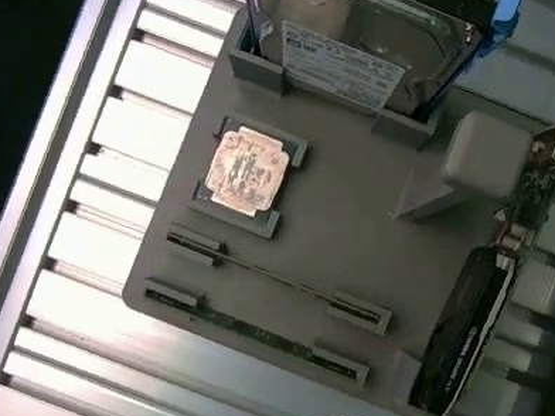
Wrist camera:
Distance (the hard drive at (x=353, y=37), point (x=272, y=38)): 5.6 cm.
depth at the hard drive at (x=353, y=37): 25.4 cm.
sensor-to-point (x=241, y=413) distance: 34.8 cm.
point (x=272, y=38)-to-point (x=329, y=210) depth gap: 5.7 cm.
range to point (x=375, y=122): 33.9 cm.
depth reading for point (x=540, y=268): 35.4 cm.
